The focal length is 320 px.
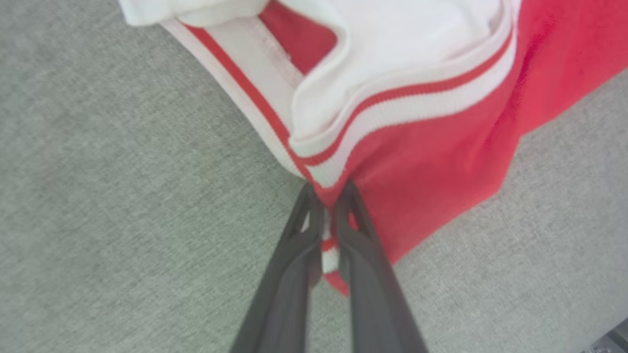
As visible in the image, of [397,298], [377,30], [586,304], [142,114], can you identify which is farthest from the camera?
[586,304]

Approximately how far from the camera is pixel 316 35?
0.10 metres

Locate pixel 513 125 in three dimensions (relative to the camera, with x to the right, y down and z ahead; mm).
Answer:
(73, -19, 108)

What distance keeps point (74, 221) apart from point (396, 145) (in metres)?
0.12

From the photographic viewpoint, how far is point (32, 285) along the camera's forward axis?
0.13 metres

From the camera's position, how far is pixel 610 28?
0.330 ft

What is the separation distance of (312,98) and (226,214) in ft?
0.18

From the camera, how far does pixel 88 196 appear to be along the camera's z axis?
0.12 meters

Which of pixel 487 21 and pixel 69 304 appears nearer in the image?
pixel 487 21

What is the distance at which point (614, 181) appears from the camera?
12.3 centimetres

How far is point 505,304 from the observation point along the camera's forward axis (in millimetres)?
140

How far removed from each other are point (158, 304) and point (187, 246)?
0.03 m

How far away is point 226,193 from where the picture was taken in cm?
11.8

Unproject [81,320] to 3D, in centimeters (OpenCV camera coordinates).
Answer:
(-9.1, 5.7, 13.2)

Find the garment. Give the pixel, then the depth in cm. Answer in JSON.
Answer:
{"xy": [449, 157], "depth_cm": 10.9}

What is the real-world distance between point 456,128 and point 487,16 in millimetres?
36

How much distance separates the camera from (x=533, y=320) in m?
0.14

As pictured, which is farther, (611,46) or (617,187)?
(617,187)
